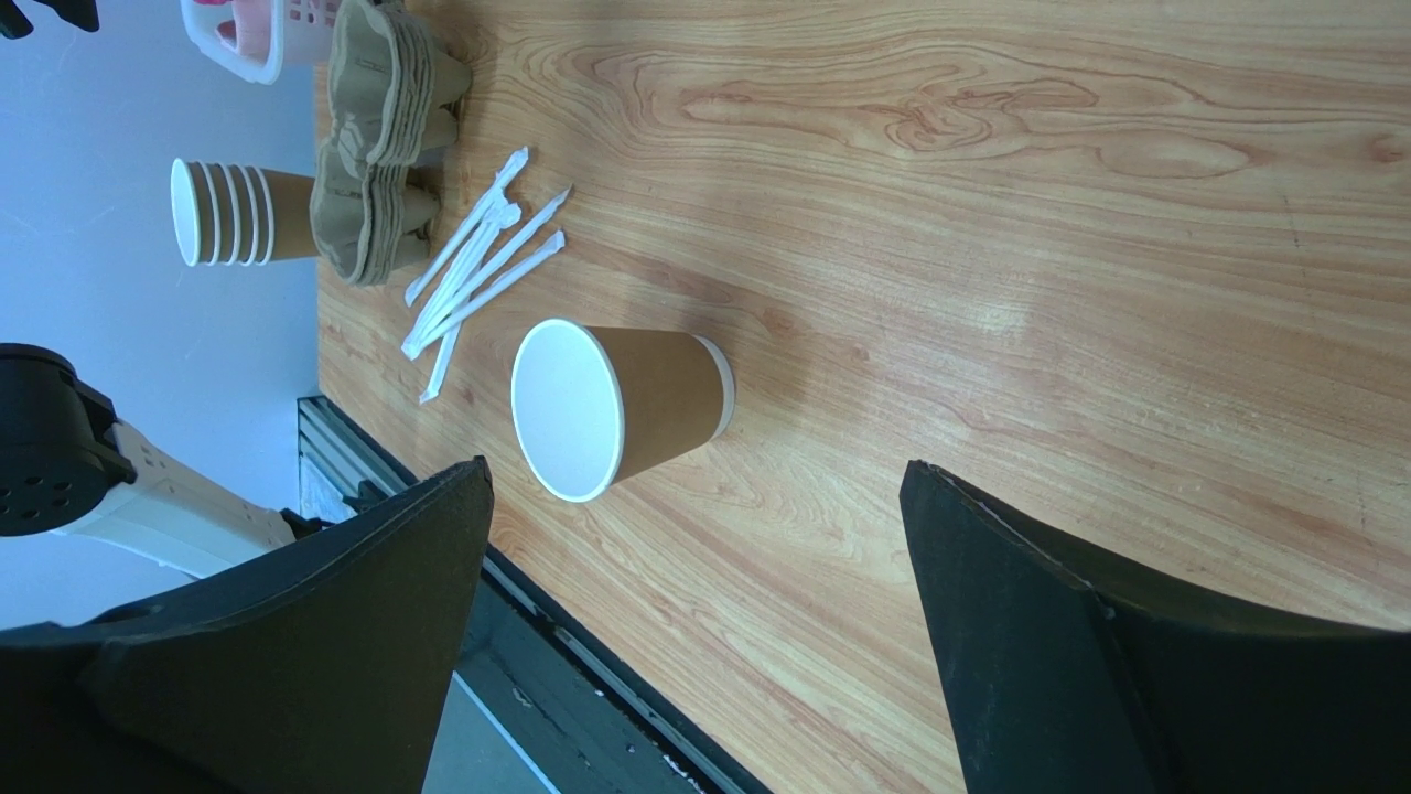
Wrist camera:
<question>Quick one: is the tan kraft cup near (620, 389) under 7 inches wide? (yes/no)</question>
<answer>Yes.</answer>
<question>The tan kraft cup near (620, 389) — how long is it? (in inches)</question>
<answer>4 inches.</answer>
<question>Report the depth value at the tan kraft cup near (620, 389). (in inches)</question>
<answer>12 inches.</answer>
